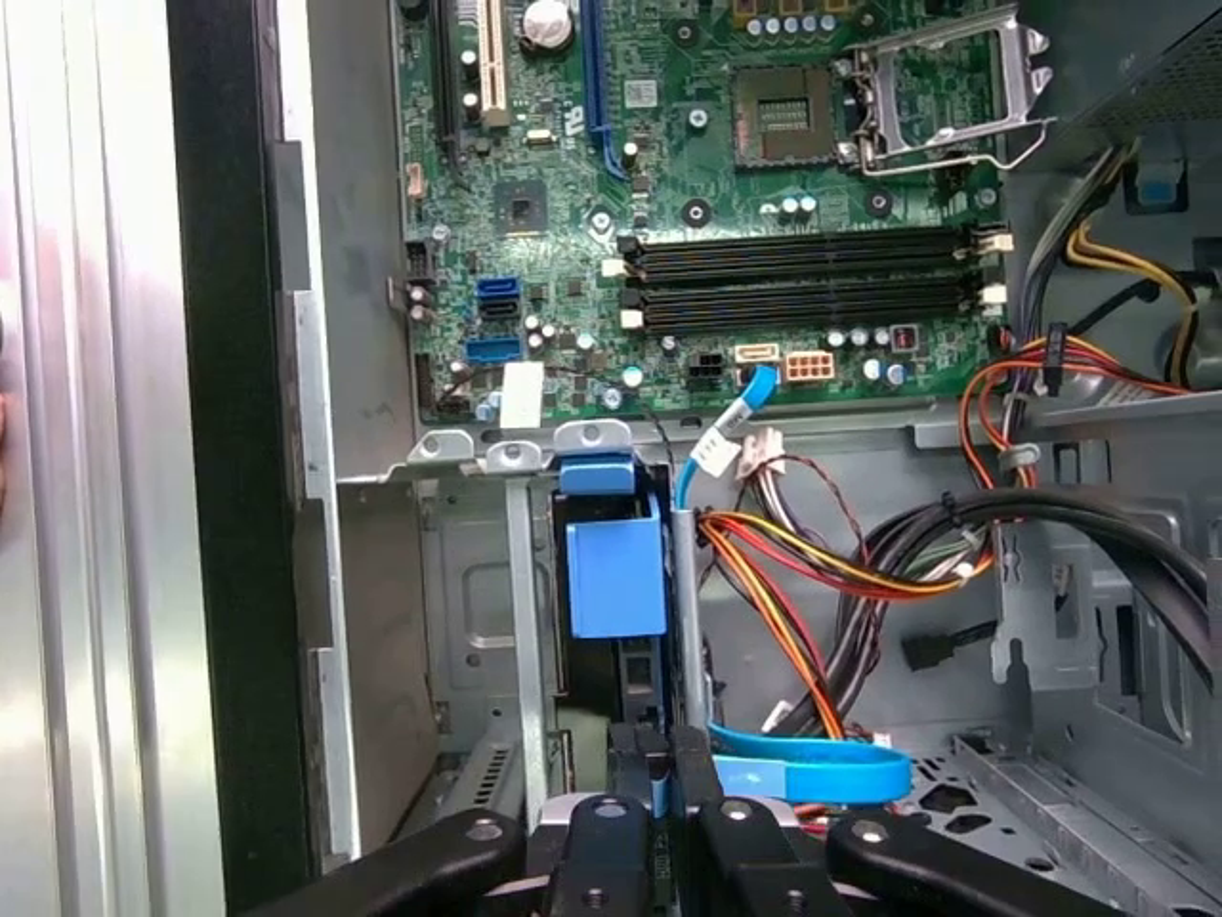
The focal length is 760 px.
### Up or down in the image: which way must the blue bracket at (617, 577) move to reach the motherboard at (646, 214)?
Up.

### Is the blue bracket over 5.1 centimetres across? (yes/no)
No.

